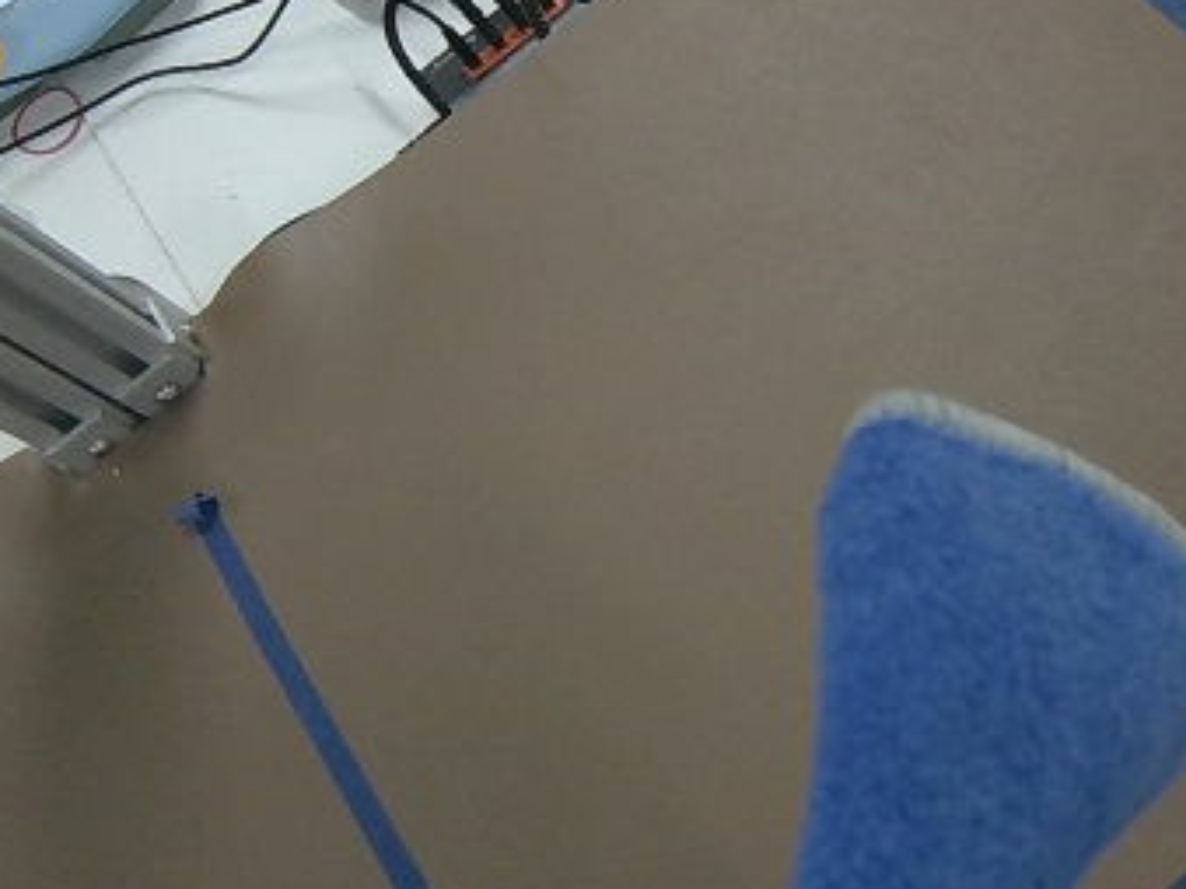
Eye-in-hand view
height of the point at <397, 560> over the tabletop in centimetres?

It's 0.0 centimetres up.

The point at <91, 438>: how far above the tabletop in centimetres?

Its height is 1.8 centimetres.

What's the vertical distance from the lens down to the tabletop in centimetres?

The camera is at 51.3 centimetres.

